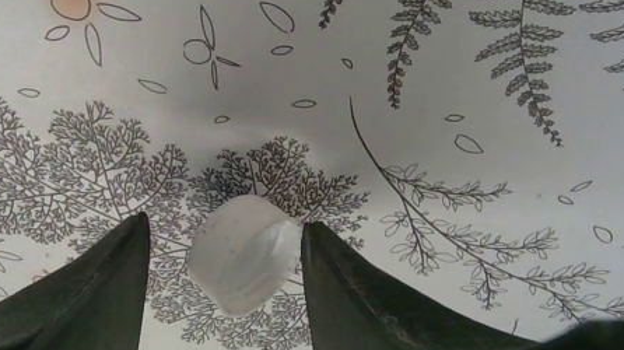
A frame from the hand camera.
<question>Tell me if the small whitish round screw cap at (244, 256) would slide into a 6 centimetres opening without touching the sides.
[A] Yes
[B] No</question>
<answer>A</answer>
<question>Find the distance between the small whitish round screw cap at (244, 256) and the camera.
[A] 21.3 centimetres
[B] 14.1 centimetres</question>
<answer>B</answer>
